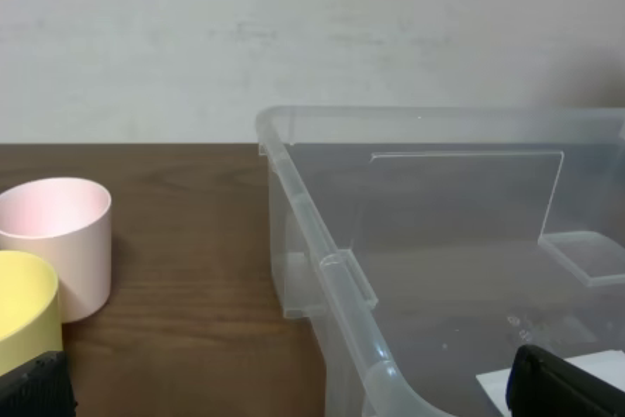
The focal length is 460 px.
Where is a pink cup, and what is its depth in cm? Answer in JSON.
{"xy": [48, 216], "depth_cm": 33.6}
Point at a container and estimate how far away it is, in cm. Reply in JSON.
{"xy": [486, 230], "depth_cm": 43.5}
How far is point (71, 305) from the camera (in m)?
0.31
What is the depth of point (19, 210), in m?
0.32
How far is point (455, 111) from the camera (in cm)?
37.6
